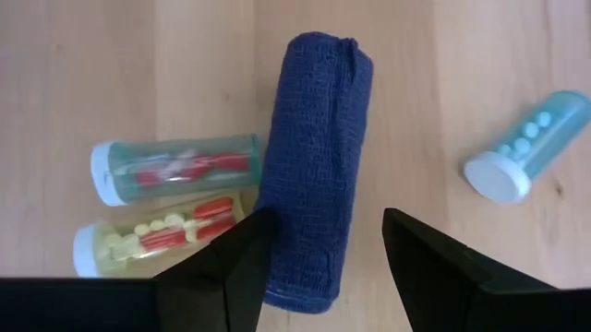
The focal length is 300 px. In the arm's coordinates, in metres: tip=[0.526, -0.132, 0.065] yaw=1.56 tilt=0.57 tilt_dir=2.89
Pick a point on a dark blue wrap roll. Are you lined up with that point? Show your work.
Dark blue wrap roll: pixel (310, 167)
Going straight down, the gripper lands at: (325, 221)
Error right in the image ≈ -0.007 m
Error up in the image ≈ 0.017 m
Image right, in the arm's axes = (cos(yaw), sin(yaw)) = (cos(1.56), sin(1.56)) = (0.011, 1.000)
Image up, in the arm's axes = (-sin(yaw), cos(yaw)) = (-1.000, 0.011)
Move = error right * image right + error up * image up = -0.007 * (0.011, 1.000) + 0.017 * (-1.000, 0.011) = (-0.017, -0.007) m
Goal = tip + move = (0.526, -0.132) + (-0.017, -0.007) = (0.509, -0.139) m
Distance to move = sqrt((-0.017)^2 + (-0.007)^2) = 0.018 m
Lined up (within 0.02 m)? 0.018 < 0.02, so yes
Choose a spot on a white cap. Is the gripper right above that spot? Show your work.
White cap: pixel (99, 157)
Going straight down, the gripper lands at: (325, 221)
Error right in the image ≈ -0.085 m
Error up in the image ≈ 0.024 m
Image right, in the arm's axes = (cos(yaw), sin(yaw)) = (cos(1.56), sin(1.56)) = (0.011, 1.000)
Image up, in the arm's axes = (-sin(yaw), cos(yaw)) = (-1.000, 0.011)
Move = error right * image right + error up * image up = -0.085 * (0.011, 1.000) + 0.024 * (-1.000, 0.011) = (-0.025, -0.085) m
Goal = tip + move = (0.526, -0.132) + (-0.025, -0.085) = (0.501, -0.217) m
Distance to move = sqrt((-0.025)^2 + (-0.085)^2) = 0.089 m
Lined up (within 0.02 m)? 0.089 >= 0.02, so no
